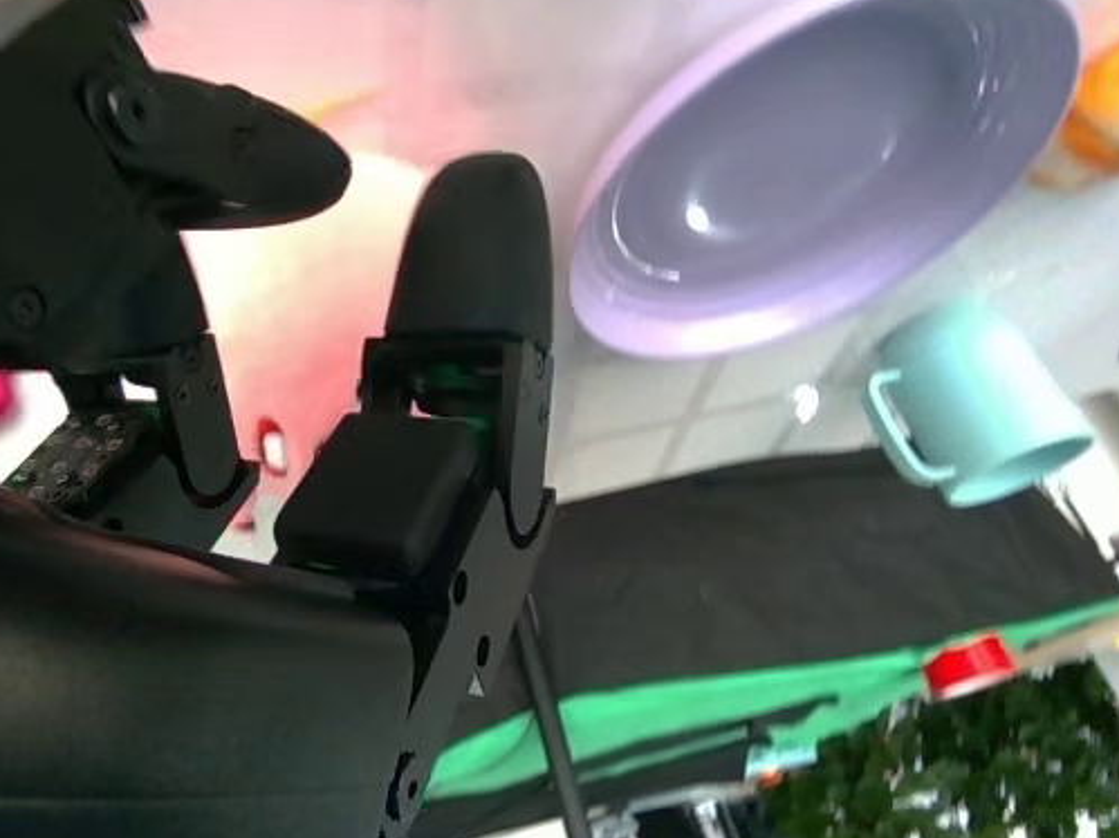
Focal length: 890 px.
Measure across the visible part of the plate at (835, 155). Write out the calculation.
True size ≈ 18.3 cm
Edge pixels: (572, 260), (1077, 68)
Apparent size = √((1077 - 572)² + (260 - 68)²) = 540 px
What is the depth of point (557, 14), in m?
0.265
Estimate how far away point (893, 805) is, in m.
3.858
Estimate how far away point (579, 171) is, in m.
0.327
